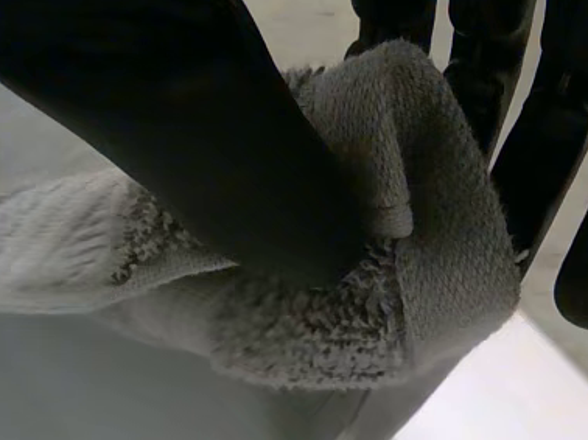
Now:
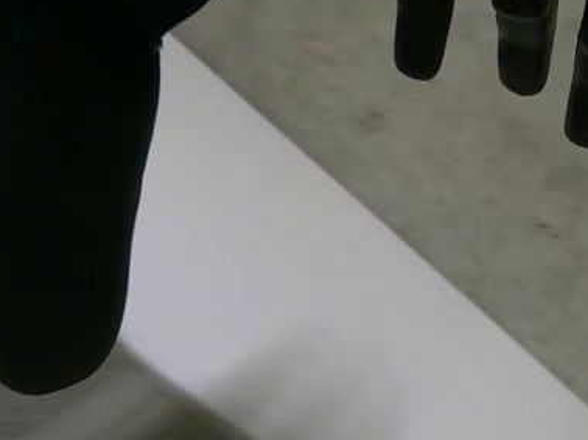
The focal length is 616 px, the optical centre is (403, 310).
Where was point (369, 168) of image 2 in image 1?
[545, 299]
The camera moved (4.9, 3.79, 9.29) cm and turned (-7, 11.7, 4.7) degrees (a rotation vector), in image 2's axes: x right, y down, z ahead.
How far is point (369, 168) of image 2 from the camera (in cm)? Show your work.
Same point in image 1: (545, 299)
Lens distortion: small
Corrected for the turn = (545, 299) rotated by (7, -11.7, -4.7) degrees = (413, 218)
Disparity in y = 218 - 168 = 50 px
Pixels from centre = 218 - 310 = -92 px
Depth = (focal length * move down - pixels from centre * move ahead) / disparity = (616 * 3.79 - (-92) * 9.29) / 50 = (2334.64 - (-854.68)) / 50 = 3189.32 / 50 = 63.8 cm
